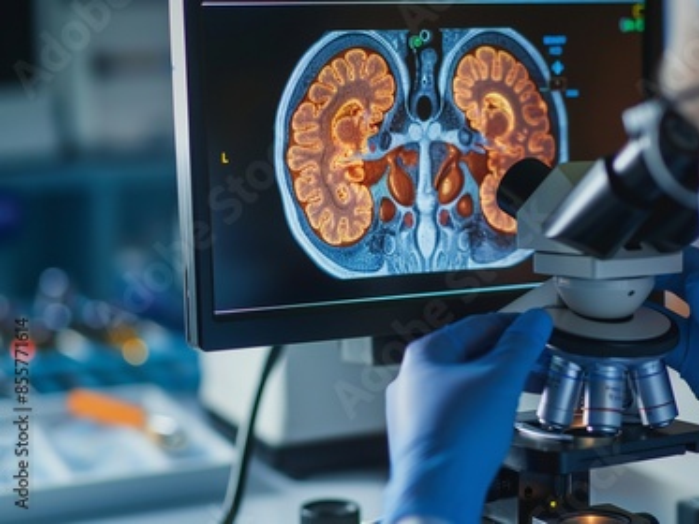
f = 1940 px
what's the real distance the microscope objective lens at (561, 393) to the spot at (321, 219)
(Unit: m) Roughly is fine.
0.15 m.

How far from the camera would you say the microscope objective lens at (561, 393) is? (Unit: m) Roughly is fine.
0.94 m.

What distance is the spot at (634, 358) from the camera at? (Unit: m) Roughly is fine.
0.93 m.

